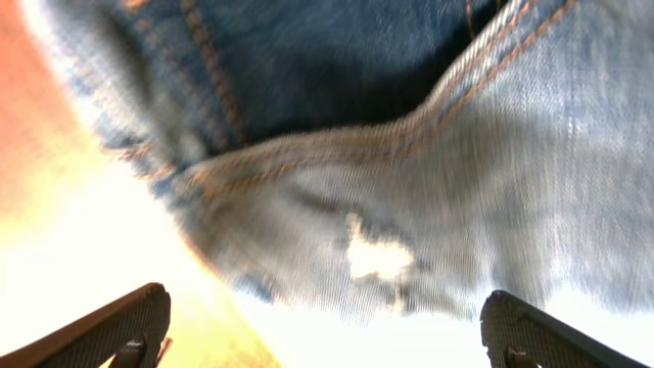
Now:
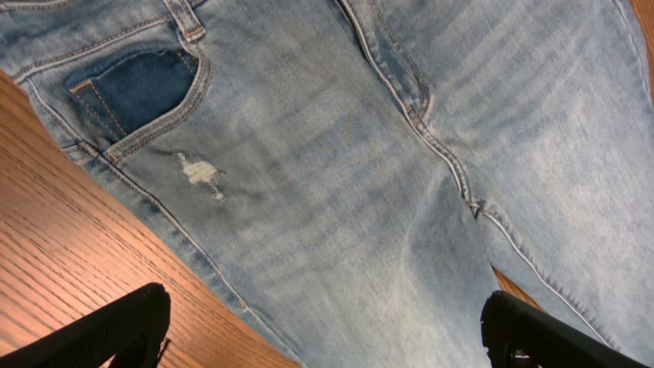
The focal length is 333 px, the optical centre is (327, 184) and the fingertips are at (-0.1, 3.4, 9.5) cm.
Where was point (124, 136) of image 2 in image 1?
[241, 144]
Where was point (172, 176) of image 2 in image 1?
[319, 251]
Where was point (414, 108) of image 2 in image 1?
out of view
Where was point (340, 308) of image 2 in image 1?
out of view
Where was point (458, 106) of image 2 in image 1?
out of view
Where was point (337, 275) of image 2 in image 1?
out of view
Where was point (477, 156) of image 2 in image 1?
out of view
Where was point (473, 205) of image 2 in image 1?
out of view
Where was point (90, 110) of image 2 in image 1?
[171, 67]
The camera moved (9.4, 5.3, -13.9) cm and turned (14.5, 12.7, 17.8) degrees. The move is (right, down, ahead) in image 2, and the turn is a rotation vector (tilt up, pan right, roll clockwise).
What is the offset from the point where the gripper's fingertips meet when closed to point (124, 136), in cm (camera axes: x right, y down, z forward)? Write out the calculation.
Match in image 1: (241, 144)
Lens distortion: small
Corrected for the turn = (241, 144) rotated by (-14.5, -12.7, -17.8) degrees = (160, 272)
Shift in y = 272 - 136 = 136 px
Pixels from centre = 272 - 184 = 88 px
Depth = (focal length * move down - pixels from centre * move ahead) / shift = (333 * 5.3 - 88 * (-13.9)) / 136 = (1764.9 - (-1223.2)) / 136 = 2988.1 / 136 = 22.0 cm
Right of the camera ~ -13.6 cm
Down from the camera ~ -3.2 cm
From the fingertips = (right, down, depth) - fingertips = (-13.6, -3.2, 22.0) - (-0.1, 3.4, 9.5) = (-13.5, -6.6, 12.5) cm
If I closed now, would that point be between the fingertips? no
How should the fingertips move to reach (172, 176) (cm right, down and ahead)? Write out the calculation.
Match in image 1: (319, 251)
Lens distortion: small
Corrected for the turn = (319, 251) rotated by (-14.5, -12.7, -17.8) degrees = (278, 359)
Shift in y = 359 - 176 = 183 px
Pixels from centre = 359 - 184 = 175 px
Depth = (focal length * move down - pixels from centre * move ahead) / shift = (333 * 5.3 - 175 * (-13.9)) / 183 = (1764.9 - (-2432.5)) / 183 = 4197.4 / 183 = 22.9 cm
Right of the camera = (x - centre x) * depth / focal length = (172 - 327) * 22.9 / 333 = -10.7 cm
Down from the camera = (y - centre y) * depth / focal length = (176 - 184) * 22.9 / 333 = -0.6 cm
From the fingertips = (right, down, depth) - fingertips = (-10.7, -0.6, 22.9) - (-0.1, 3.4, 9.5) = (-10.6, -4.0, 13.4) cm
If I closed now, would that point be between the fingertips? no
